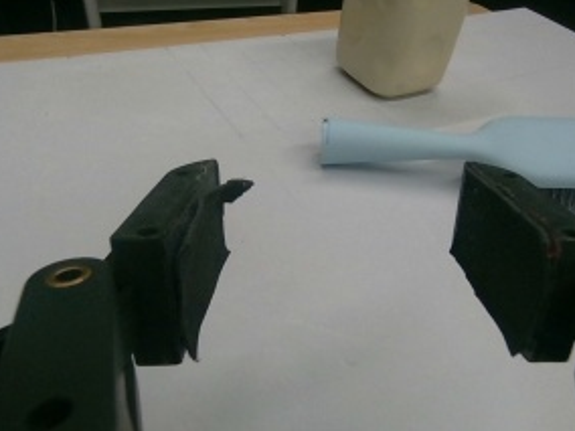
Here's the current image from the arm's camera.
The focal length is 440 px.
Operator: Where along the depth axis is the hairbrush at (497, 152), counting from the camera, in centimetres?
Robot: approx. 26.7 centimetres
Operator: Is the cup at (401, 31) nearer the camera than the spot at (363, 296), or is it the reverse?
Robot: the spot at (363, 296)
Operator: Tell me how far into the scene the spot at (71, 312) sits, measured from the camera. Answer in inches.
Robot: approx. 2.6 inches
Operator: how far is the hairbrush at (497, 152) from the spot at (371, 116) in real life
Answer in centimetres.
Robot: approx. 11.4 centimetres
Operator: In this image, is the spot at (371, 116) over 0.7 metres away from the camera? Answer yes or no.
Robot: no
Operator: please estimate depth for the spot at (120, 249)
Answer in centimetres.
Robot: approx. 7.8 centimetres
